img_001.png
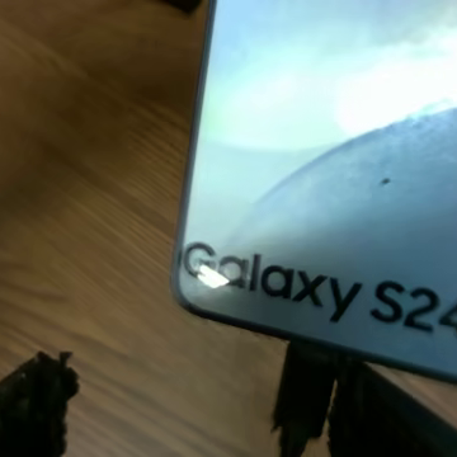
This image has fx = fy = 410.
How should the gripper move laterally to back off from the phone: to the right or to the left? Left
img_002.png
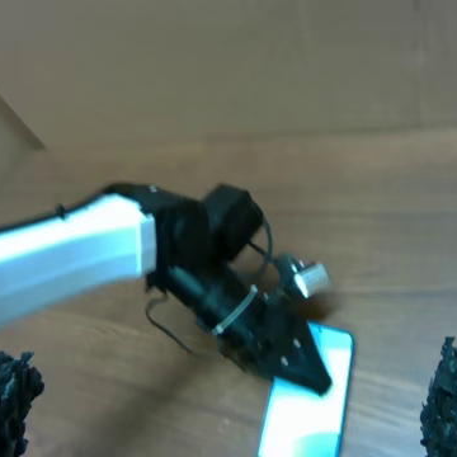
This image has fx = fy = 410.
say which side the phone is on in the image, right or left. Right
